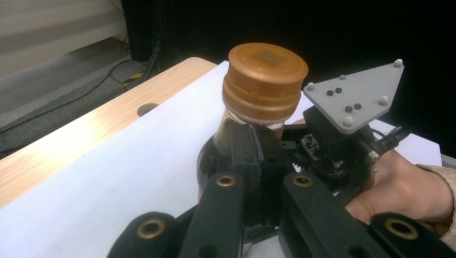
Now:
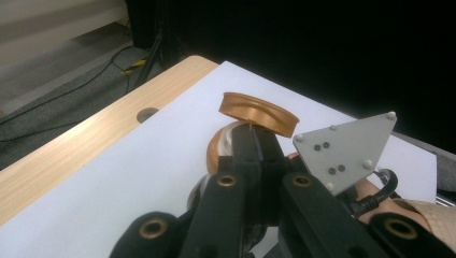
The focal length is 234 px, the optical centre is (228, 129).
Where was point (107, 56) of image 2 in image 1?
[104, 69]
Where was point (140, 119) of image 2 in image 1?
[140, 113]
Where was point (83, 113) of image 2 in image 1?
hidden
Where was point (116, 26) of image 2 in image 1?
[114, 42]
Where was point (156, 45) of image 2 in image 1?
[154, 57]
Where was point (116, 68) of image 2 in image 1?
[114, 80]
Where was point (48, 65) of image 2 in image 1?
[46, 78]
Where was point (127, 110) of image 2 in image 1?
[127, 105]
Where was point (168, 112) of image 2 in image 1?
[168, 106]
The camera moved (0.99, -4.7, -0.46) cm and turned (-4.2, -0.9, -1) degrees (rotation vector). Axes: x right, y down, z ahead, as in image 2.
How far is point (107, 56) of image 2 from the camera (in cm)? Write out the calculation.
Same point in image 1: (104, 69)
Lens distortion: small
With the camera's turn undone = (104, 69) rotated by (4.2, 0.9, 1) degrees = (107, 49)
Disparity in y = 49 − 56 = -7 px, too small to triangulate
Depth ≈ 174.8 cm
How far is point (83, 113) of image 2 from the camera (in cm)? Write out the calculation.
Same point in image 1: hidden, so can't triangulate
Depth ≈ 136.3 cm
